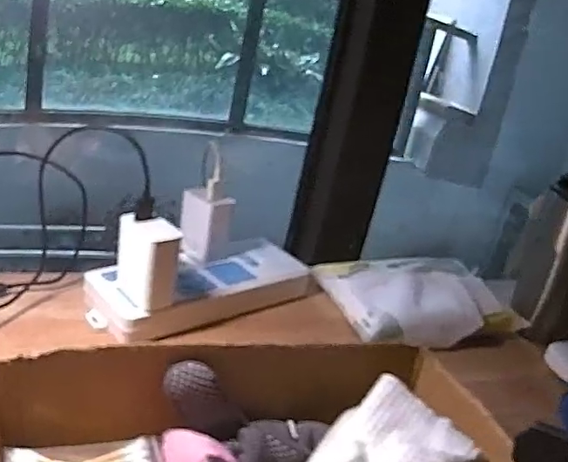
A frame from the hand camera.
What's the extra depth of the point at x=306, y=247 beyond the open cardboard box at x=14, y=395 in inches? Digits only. 15.2
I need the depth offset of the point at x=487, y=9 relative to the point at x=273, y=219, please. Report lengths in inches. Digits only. 51.7
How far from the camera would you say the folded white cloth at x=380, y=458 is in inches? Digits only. 9.4
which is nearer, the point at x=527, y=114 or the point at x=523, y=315 point at x=523, y=315
